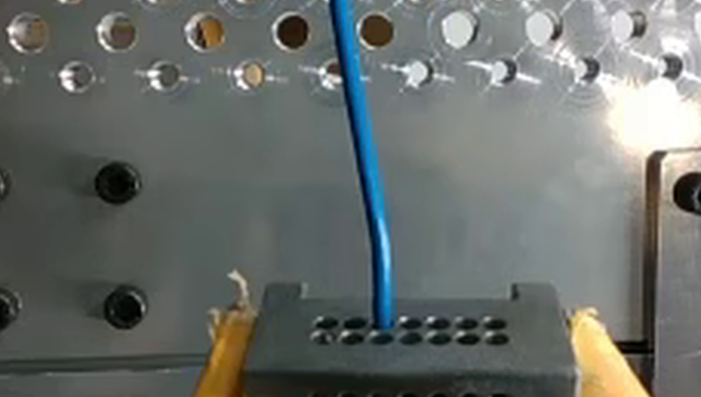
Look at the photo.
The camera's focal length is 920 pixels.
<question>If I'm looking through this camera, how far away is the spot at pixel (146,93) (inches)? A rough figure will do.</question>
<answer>I'd estimate 9 inches.</answer>
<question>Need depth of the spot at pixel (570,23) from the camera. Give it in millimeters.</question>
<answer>It's 218 millimeters away.</answer>
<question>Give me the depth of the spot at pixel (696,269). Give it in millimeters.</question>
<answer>Somewhere near 223 millimeters.</answer>
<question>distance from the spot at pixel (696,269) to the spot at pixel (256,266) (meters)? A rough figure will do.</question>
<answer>Roughly 0.11 meters in a straight line.</answer>
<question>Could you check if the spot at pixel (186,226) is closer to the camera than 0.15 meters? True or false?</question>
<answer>False.</answer>
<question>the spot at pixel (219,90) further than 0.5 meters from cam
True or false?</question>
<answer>False.</answer>
